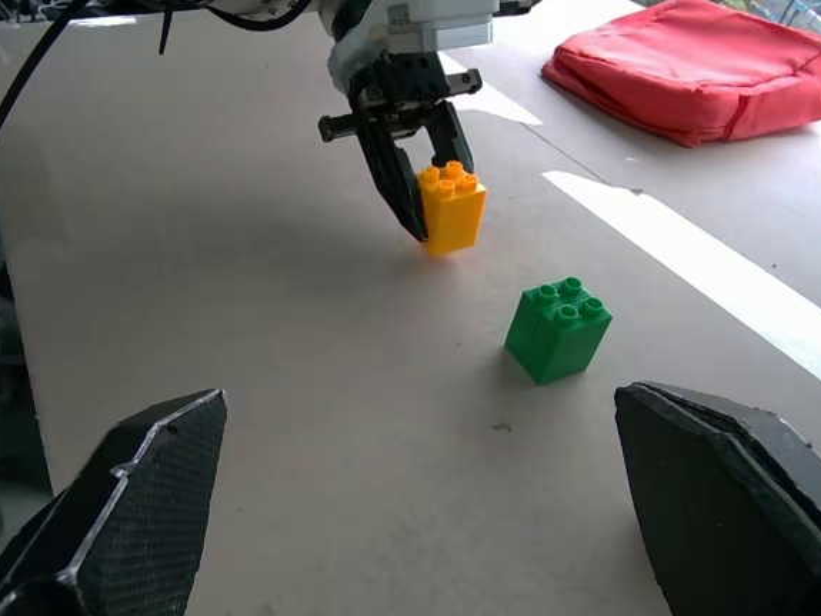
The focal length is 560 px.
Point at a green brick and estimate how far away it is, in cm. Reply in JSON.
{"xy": [556, 335], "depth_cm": 25.4}
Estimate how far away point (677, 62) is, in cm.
52.2
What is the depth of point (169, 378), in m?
0.257
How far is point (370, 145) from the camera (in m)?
0.312
